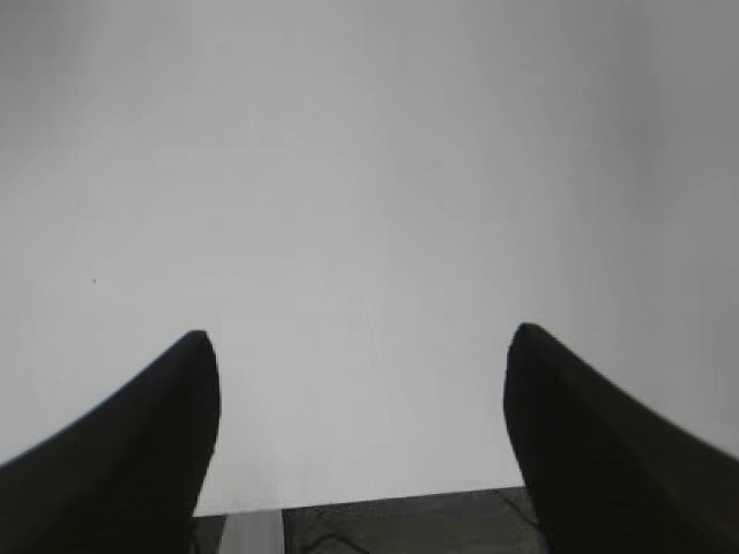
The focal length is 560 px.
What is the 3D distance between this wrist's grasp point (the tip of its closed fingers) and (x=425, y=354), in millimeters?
219

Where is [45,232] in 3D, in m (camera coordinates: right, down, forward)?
(-0.174, -0.013, 0.305)

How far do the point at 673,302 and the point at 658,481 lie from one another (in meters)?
0.319

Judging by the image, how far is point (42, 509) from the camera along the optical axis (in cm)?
6.2

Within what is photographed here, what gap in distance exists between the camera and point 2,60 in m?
0.292

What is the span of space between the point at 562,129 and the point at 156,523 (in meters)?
0.302

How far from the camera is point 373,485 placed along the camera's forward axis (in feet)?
1.118

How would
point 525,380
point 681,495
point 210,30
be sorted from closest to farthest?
point 681,495 → point 525,380 → point 210,30

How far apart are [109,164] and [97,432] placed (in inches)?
10.08

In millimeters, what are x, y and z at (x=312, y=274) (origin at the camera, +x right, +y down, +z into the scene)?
(-34, 10, 322)

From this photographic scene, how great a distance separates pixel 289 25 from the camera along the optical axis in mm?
305

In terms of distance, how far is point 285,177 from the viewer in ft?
1.031

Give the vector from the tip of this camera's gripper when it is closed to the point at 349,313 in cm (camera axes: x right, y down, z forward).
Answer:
(-1.2, 0.8, 20.6)

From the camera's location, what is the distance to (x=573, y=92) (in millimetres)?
326

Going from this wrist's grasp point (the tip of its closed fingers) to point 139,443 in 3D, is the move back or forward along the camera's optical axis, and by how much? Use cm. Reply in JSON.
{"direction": "back", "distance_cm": 4.0}

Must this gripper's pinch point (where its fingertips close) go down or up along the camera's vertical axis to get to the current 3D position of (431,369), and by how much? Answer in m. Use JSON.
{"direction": "down", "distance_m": 0.042}

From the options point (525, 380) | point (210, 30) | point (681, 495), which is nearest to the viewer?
point (681, 495)

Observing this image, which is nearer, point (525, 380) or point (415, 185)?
point (525, 380)

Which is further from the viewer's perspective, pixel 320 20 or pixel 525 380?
pixel 320 20

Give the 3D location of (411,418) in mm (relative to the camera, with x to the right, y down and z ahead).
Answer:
(24, 97, 339)

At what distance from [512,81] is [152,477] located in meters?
0.292

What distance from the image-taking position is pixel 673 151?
337 mm

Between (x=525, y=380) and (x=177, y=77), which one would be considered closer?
(x=525, y=380)

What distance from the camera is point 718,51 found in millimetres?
333

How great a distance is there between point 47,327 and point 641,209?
1.128 ft

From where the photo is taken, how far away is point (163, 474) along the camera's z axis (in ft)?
0.297

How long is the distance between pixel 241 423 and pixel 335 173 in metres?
0.153
